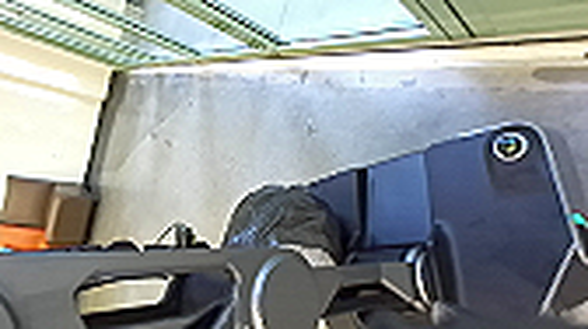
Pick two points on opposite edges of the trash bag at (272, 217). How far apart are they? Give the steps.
Actual size ≈ 20.3 cm
Edge pixels: (235, 212), (336, 226)
Apparent size = √((336 − 235)² + (226 − 212)²) = 102 px
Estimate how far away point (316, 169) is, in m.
1.29
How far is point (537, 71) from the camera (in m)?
0.80
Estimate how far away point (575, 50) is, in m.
0.75
